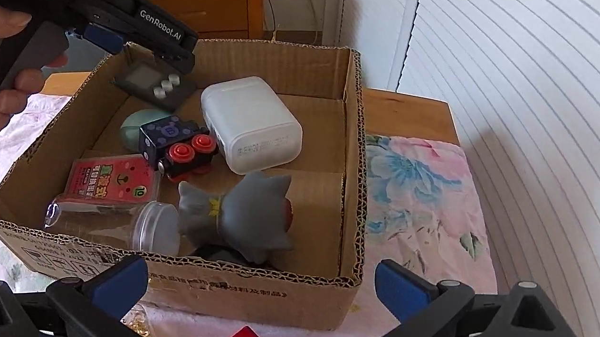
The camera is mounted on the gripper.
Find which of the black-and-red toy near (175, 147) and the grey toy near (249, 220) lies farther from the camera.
the black-and-red toy
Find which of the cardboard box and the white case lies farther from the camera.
the white case
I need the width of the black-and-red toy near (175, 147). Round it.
2 in
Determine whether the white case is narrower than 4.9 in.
yes
